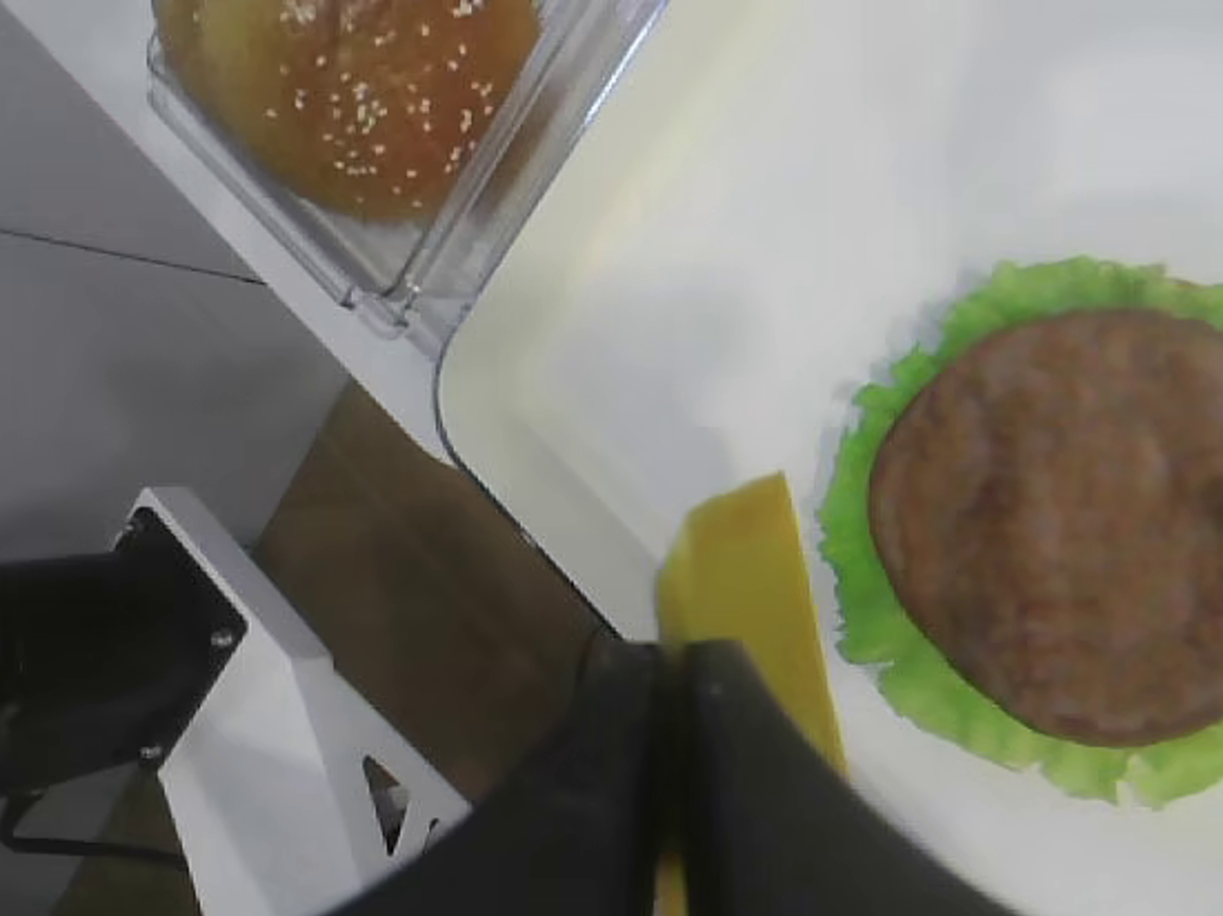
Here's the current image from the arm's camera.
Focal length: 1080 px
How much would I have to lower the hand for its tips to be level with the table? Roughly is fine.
The drop is 7 inches.
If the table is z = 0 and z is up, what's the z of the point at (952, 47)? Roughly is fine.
It's 0 inches up.
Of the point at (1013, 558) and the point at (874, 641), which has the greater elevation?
The point at (1013, 558) is higher.
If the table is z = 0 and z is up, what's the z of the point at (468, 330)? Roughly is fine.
Its height is 1 inch.
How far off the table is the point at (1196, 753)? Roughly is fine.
It's 1 inch up.
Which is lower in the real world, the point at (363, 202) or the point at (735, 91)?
The point at (735, 91) is lower.
